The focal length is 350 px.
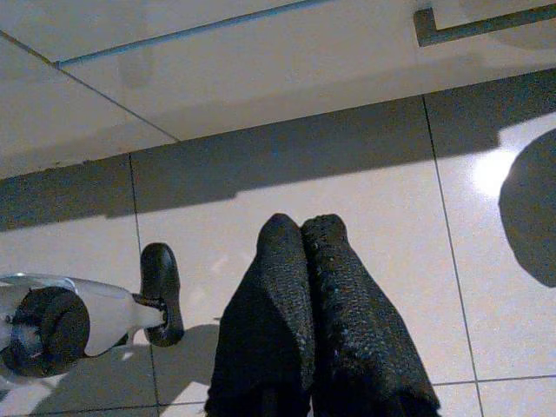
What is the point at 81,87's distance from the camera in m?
0.398

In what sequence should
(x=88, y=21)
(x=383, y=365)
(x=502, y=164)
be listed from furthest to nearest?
(x=502, y=164)
(x=88, y=21)
(x=383, y=365)

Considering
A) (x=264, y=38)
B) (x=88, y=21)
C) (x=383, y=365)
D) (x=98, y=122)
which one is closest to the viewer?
(x=383, y=365)

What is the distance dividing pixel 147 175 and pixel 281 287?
2.164 feet

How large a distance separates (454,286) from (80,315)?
55.0cm

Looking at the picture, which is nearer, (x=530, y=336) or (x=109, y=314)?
(x=109, y=314)

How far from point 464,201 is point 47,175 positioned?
79.3 centimetres

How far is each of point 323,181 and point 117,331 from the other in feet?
1.292

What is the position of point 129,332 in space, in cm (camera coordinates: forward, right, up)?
(46.9, -20.2, -17.2)

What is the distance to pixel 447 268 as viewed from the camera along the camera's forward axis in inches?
23.35

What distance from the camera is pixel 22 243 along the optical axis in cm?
70.3

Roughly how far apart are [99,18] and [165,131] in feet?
0.956

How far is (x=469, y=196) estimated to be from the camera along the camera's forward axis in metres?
0.598

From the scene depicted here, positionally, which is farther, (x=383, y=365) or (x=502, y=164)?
(x=502, y=164)

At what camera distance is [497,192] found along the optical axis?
593mm

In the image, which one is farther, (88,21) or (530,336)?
(530,336)

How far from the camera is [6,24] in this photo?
0.286 m

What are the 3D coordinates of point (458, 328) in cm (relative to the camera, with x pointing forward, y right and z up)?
(58.3, 29.8, -20.8)

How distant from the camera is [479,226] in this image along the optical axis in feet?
1.940

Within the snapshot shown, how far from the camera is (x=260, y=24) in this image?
33.3cm

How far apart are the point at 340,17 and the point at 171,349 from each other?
59.5 centimetres

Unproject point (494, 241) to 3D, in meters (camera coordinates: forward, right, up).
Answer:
(0.586, 0.360, -0.062)

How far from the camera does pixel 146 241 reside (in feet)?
2.176
